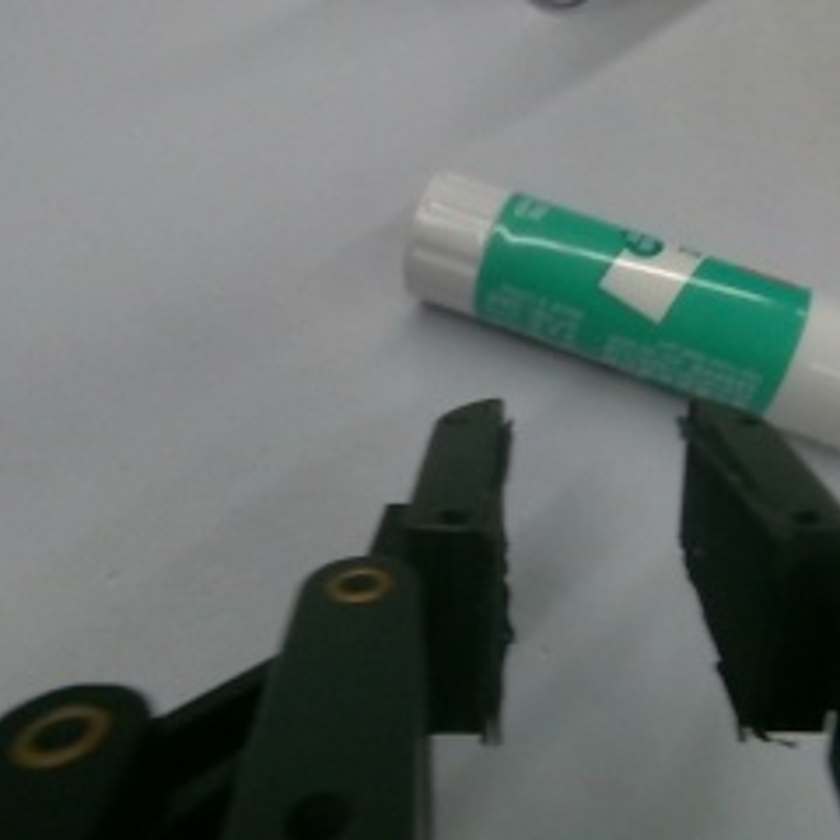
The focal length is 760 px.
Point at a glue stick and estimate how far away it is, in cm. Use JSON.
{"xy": [677, 316], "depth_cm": 13.3}
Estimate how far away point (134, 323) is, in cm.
15.0
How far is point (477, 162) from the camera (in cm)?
17.8
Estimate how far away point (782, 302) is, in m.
0.133
